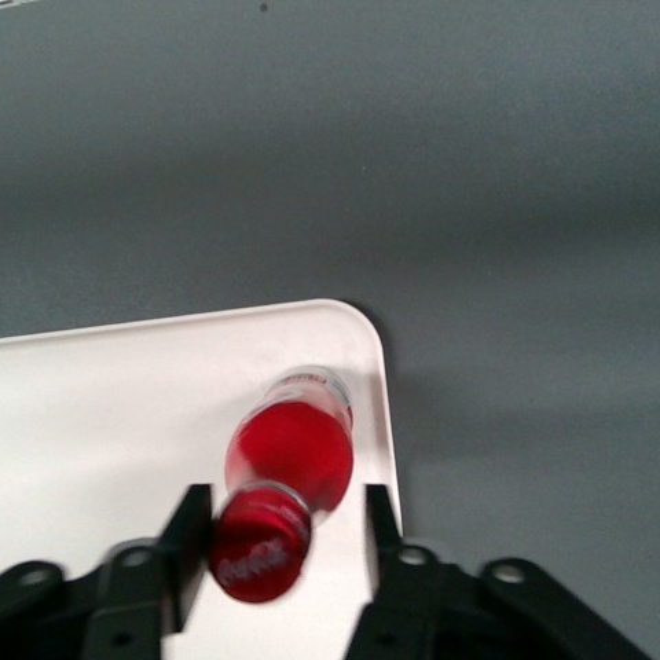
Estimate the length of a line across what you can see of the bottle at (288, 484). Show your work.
Real size ~ 4.5 cm
Opposite edges: (225, 474), (343, 494)
Size in pixels = sqrt((343 - 225)**2 + (494 - 474)**2) = 120 px
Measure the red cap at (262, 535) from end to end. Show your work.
Real size ~ 2.9 cm
Opposite edges: (249, 602), (272, 486)
Size in pixels = sqrt((272 - 249)**2 + (602 - 486)**2) = 118 px
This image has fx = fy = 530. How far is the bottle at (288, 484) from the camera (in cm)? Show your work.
Distance = focal length * real size / size in pixels = 530 * 4.5 / 120 = 19.9 cm
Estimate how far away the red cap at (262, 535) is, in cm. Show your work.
Distance = focal length * real size / size in pixels = 530 * 2.9 / 118 = 13.0 cm
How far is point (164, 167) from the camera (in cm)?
31.7
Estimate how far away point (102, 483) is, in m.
0.33
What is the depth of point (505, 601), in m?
0.09
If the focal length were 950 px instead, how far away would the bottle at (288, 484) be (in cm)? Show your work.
Distance = focal length * real size / size in pixels = 950 * 4.5 / 120 = 35.6 cm
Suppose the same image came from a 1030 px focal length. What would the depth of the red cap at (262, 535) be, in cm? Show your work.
Distance = focal length * real size / size in pixels = 1030 * 2.9 / 118 = 25.3 cm
